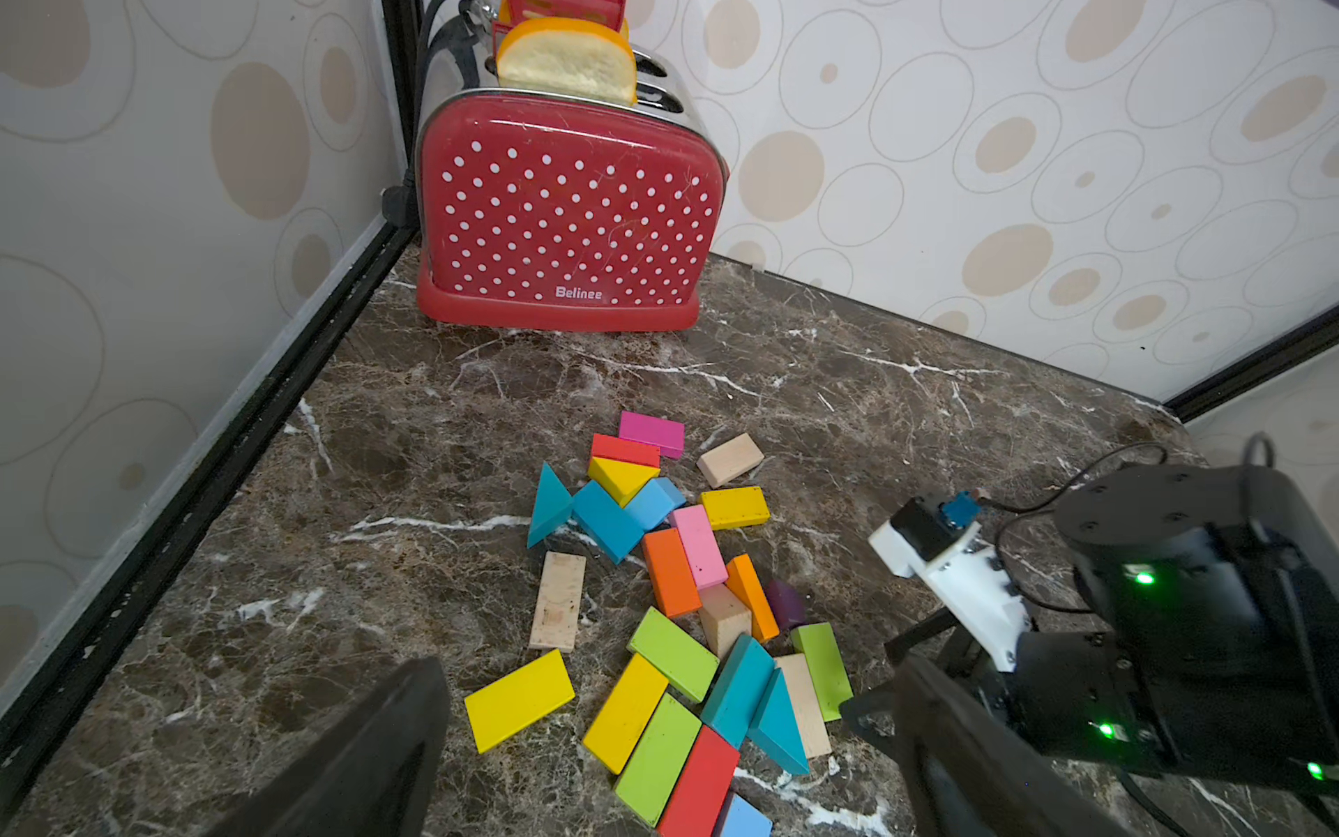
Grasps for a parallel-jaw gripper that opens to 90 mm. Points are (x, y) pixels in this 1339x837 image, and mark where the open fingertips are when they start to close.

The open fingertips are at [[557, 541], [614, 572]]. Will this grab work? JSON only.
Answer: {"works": false, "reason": "slips"}

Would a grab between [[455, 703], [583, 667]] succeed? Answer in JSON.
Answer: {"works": true}

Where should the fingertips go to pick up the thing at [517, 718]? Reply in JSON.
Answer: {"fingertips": [[511, 632], [587, 674]]}

